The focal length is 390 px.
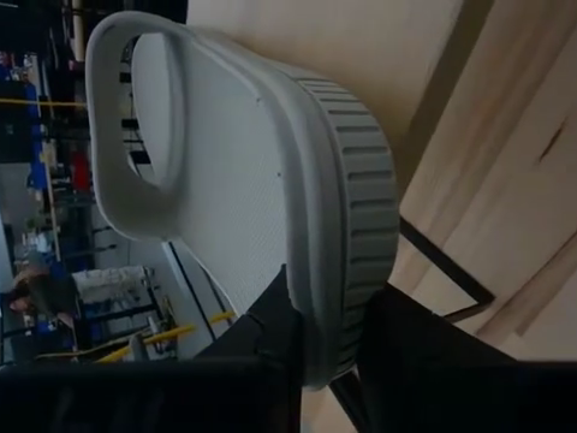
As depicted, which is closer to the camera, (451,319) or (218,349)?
(218,349)

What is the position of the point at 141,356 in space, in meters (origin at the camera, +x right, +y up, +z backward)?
(-0.220, -0.209, -0.576)

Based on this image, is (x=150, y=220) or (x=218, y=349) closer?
(x=218, y=349)

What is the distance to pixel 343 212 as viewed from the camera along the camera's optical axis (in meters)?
0.081

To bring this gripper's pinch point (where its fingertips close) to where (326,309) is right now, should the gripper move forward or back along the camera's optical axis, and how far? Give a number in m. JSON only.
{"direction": "back", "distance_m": 0.030}

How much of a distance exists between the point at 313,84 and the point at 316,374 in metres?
0.071

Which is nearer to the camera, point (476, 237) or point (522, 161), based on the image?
point (522, 161)

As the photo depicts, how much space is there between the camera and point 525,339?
0.233m

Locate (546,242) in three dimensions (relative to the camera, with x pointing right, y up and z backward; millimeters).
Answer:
(146, -15, -218)

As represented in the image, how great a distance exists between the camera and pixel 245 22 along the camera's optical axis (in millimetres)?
184

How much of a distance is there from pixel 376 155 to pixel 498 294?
0.675 feet

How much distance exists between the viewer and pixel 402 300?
8.1 centimetres

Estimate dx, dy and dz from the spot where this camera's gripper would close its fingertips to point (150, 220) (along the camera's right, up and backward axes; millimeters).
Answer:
(-81, 18, -91)

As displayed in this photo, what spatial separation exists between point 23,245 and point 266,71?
5.447 metres

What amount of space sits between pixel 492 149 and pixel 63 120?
2884mm

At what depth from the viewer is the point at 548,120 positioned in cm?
21.2

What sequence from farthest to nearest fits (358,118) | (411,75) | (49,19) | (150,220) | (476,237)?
(49,19)
(476,237)
(150,220)
(411,75)
(358,118)

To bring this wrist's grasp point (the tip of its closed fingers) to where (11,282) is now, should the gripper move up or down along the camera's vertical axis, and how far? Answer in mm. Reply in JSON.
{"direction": "down", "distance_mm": 752}

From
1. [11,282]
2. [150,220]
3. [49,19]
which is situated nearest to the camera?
[150,220]

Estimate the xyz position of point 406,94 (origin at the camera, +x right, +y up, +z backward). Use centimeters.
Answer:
(3.5, 3.6, -11.4)

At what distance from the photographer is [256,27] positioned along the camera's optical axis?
17.9 cm

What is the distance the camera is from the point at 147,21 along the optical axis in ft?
0.527

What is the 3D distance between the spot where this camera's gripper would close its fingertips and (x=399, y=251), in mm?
218

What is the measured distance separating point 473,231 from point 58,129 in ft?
9.497

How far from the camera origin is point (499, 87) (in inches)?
9.15

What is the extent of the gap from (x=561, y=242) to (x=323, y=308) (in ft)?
0.641

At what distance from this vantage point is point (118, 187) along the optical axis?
18.8cm
